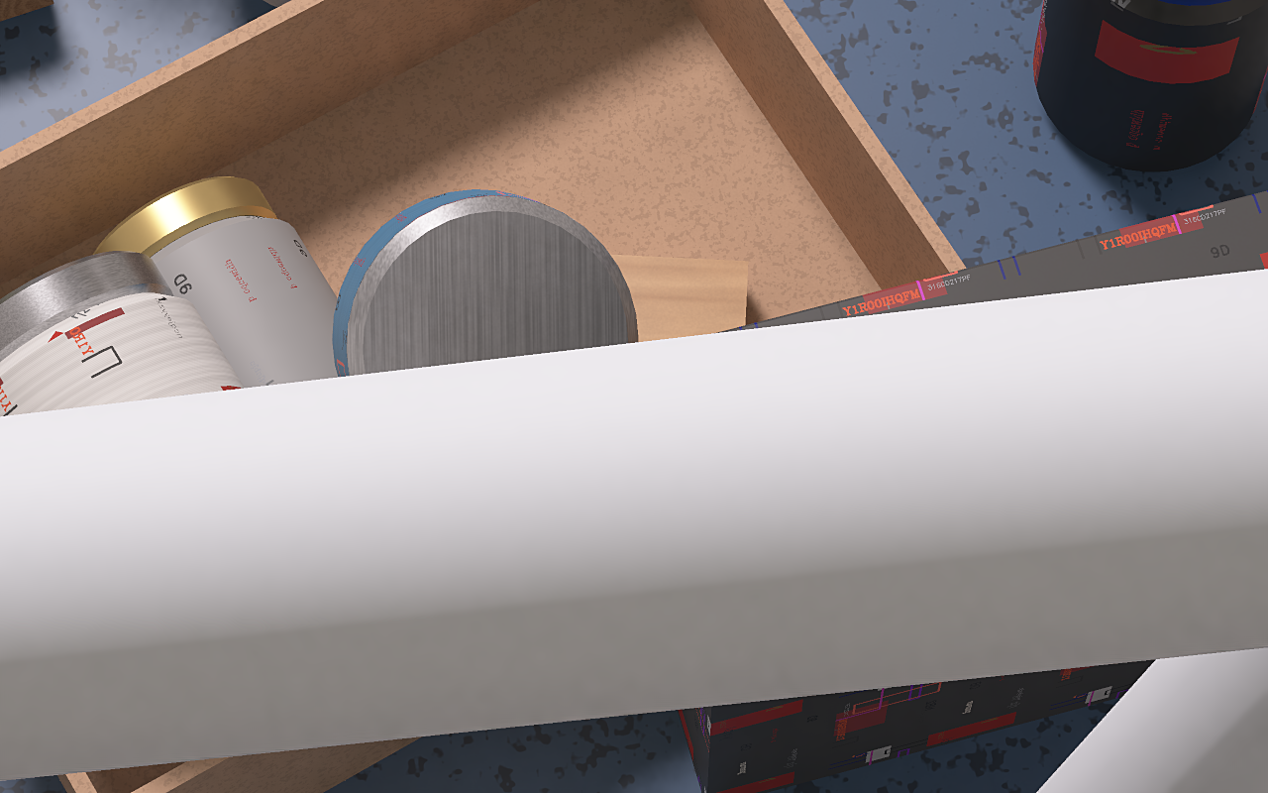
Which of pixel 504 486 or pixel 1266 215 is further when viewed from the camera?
pixel 1266 215

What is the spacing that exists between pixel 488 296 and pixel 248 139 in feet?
0.518

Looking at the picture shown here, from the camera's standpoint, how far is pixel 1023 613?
2.218ft

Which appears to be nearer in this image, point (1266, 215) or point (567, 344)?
point (1266, 215)

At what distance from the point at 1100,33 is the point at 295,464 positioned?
0.585m

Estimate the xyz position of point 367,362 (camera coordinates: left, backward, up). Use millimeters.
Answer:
(76, -1160, 10)

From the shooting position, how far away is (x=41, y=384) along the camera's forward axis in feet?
3.713

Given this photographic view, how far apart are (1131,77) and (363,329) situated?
253mm

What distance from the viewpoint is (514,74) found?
1311 mm

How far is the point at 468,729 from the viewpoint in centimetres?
70.8

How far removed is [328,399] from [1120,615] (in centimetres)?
13.9

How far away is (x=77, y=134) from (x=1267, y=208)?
1.225 ft

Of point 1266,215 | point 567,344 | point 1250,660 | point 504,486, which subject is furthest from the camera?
point 567,344

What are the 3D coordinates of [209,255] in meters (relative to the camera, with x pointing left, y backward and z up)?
(0.126, -1.214, 0.042)

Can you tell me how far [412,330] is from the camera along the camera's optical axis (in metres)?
1.162

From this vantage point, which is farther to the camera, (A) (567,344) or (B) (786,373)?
(A) (567,344)

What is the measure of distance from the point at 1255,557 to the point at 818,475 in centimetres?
7.2

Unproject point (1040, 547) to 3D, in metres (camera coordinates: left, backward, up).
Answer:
(-0.066, -0.669, -0.025)

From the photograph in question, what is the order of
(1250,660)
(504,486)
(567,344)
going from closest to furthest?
(504,486), (1250,660), (567,344)

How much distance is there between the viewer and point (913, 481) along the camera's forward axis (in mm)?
671

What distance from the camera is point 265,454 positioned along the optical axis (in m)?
0.691

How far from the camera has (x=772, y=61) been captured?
49.81 inches

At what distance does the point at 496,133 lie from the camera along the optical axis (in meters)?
1.303
